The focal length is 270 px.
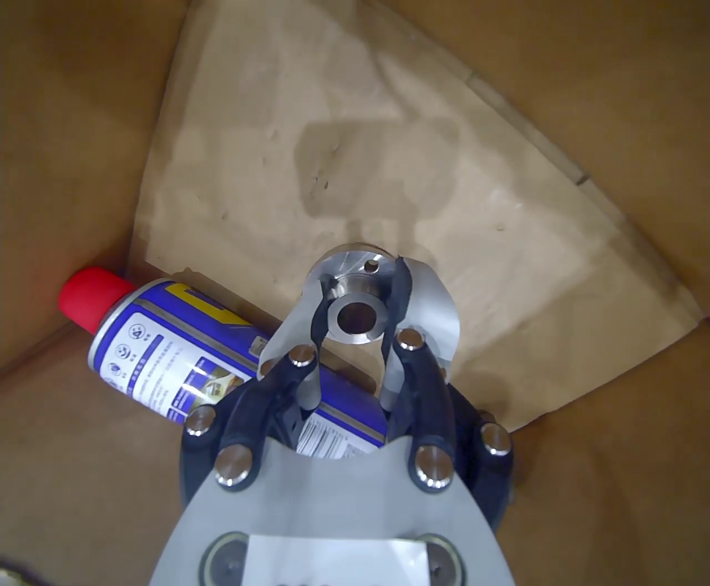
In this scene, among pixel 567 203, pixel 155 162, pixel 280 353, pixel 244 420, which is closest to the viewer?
pixel 244 420

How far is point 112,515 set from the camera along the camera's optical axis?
108 mm

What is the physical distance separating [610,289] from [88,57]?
9.48 inches

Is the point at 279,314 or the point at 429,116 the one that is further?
the point at 279,314

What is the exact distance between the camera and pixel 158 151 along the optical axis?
0.132 metres

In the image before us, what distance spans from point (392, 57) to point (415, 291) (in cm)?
9.1

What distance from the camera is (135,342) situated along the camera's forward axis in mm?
120

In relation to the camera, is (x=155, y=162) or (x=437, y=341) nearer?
(x=437, y=341)

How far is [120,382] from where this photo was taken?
122mm

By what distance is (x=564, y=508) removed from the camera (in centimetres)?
12.9

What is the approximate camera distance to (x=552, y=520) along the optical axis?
12.9 centimetres

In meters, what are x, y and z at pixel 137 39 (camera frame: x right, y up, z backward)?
(-0.080, 0.095, -0.091)

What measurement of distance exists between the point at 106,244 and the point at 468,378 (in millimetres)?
230

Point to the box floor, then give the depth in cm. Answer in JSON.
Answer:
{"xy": [388, 139], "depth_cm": 11.2}

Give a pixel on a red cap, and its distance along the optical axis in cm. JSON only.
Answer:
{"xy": [96, 298], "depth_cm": 13.3}

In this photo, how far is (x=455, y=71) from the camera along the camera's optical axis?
0.315ft

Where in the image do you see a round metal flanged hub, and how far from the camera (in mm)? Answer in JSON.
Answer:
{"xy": [346, 289], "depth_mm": 125}

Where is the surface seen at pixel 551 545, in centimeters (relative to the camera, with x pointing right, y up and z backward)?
(10.9, -13.7, -12.2)

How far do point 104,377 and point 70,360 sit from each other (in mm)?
41

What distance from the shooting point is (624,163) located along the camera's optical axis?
0.266 ft
